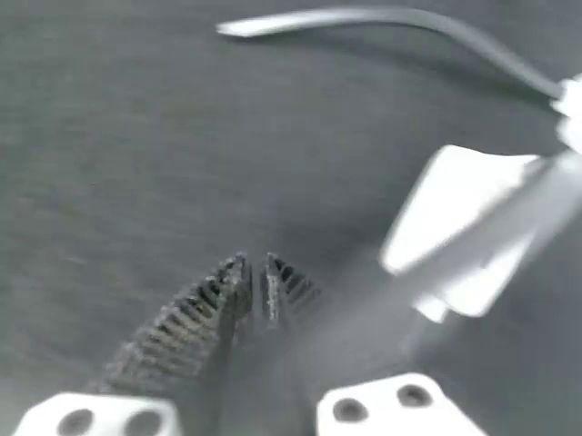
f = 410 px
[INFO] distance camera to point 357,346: 3.7 inches
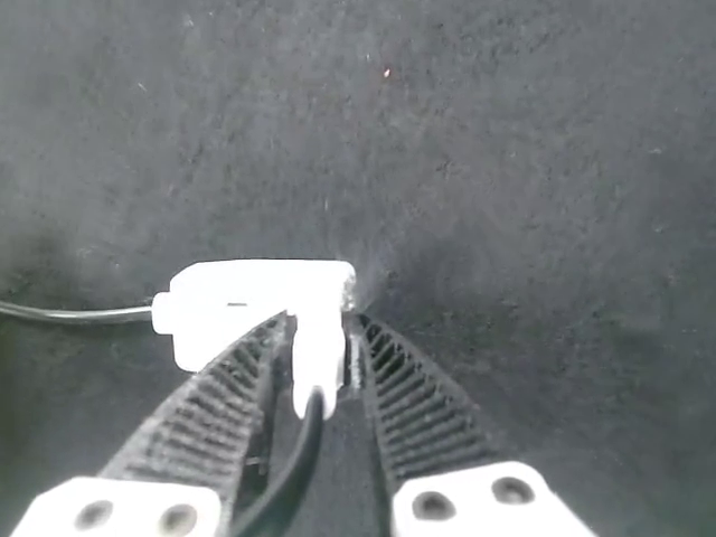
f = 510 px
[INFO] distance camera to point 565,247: 5.7 inches
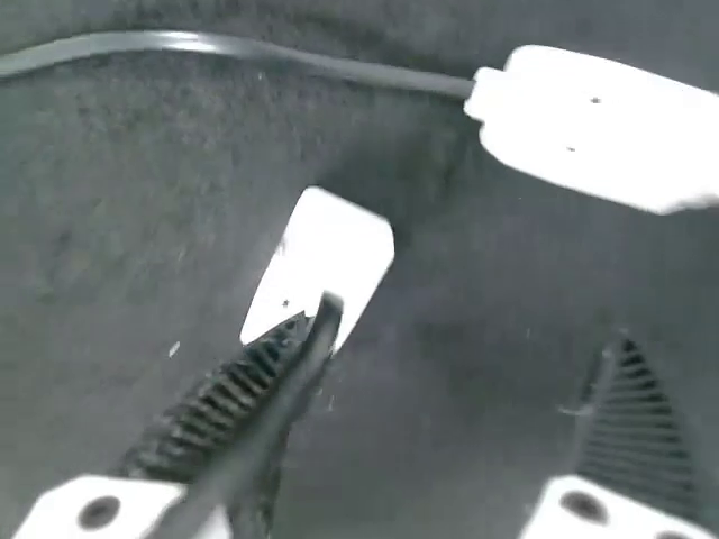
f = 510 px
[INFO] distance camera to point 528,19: 5.5 inches
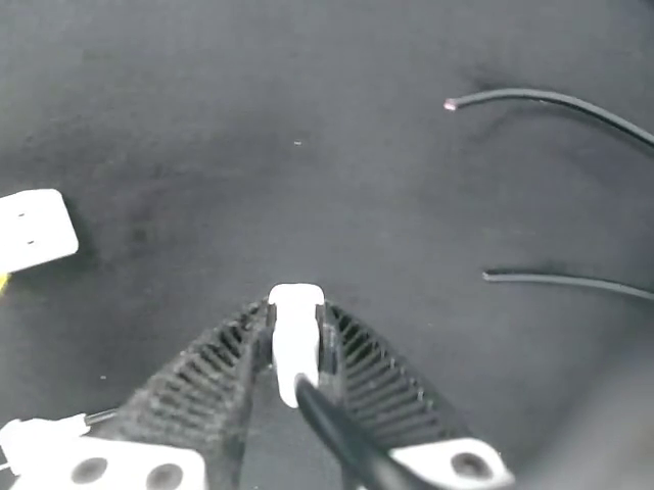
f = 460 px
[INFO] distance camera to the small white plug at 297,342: 4.6 inches
